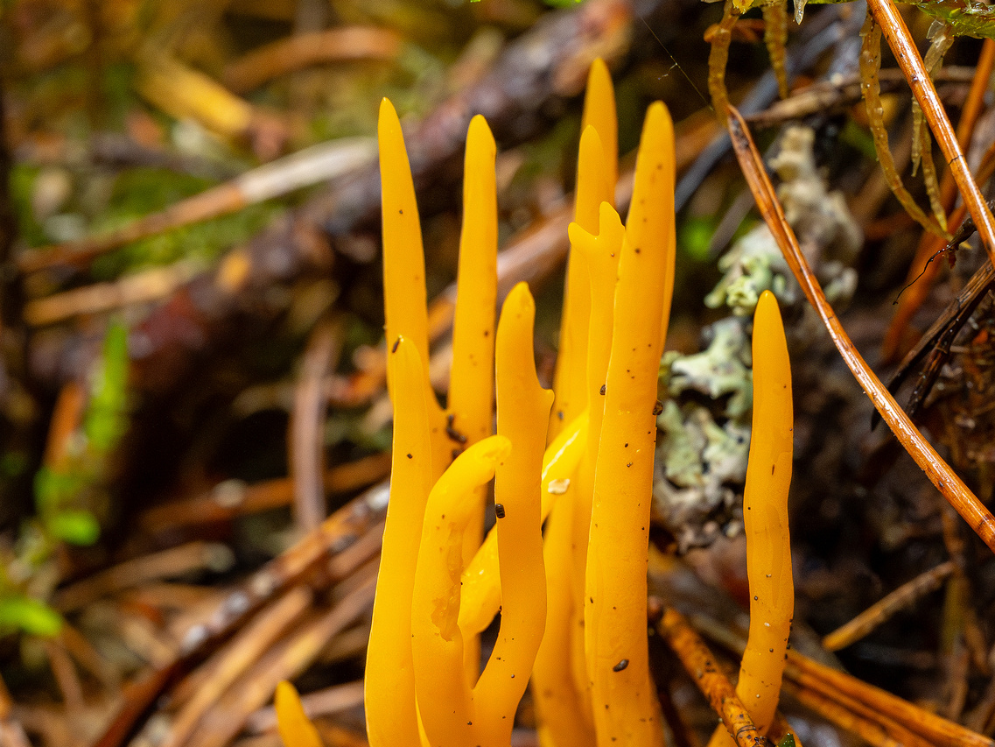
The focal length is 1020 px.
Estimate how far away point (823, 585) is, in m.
0.075
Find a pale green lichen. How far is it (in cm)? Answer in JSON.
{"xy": [810, 229], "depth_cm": 6.7}
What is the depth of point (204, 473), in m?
0.104
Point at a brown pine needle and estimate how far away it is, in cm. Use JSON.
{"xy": [935, 244], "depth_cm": 6.7}
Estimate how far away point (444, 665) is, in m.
0.051
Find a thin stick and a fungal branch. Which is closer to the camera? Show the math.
Thin stick: pixel (311, 424), depth ≈ 9.6 cm
Fungal branch: pixel (476, 308), depth ≈ 5.8 cm
Comparison: 5.8 < 9.6
Closer: fungal branch
